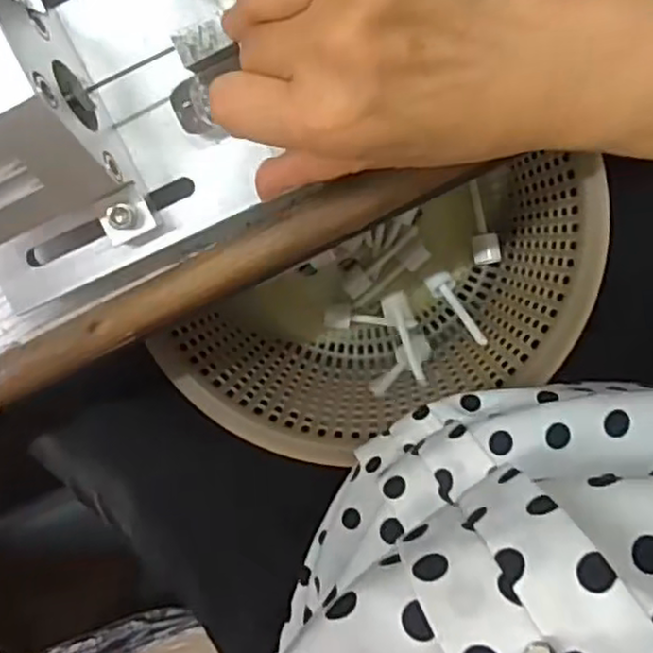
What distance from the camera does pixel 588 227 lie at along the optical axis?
16.89 inches

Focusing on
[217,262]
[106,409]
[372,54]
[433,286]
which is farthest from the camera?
[433,286]

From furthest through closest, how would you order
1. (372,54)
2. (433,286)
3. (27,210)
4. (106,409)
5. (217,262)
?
(433,286) → (106,409) → (217,262) → (27,210) → (372,54)

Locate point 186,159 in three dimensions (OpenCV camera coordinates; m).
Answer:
(-0.058, -0.070, 0.271)

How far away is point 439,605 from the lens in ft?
0.695

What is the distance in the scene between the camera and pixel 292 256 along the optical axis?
29.3cm

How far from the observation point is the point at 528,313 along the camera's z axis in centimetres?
48.3

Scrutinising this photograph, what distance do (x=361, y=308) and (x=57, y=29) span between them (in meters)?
0.357

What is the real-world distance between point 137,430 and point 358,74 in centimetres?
34.7

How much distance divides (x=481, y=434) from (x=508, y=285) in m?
0.236

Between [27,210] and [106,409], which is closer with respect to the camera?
[27,210]

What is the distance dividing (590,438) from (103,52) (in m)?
0.248

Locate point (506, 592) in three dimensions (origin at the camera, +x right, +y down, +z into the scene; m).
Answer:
(0.051, 0.074, 0.208)

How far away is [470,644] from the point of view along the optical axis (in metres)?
0.204

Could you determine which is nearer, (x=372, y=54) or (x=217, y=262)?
(x=372, y=54)

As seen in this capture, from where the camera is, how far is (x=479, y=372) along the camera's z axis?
487 millimetres

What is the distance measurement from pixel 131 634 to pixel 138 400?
0.292 metres

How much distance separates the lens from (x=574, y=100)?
19.0 centimetres

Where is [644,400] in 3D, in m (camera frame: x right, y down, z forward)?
(0.121, 0.026, 0.273)

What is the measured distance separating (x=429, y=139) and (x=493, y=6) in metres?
0.040

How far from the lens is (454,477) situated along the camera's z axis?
31.5 centimetres

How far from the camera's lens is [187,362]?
0.474m

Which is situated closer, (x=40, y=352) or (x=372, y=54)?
(x=372, y=54)
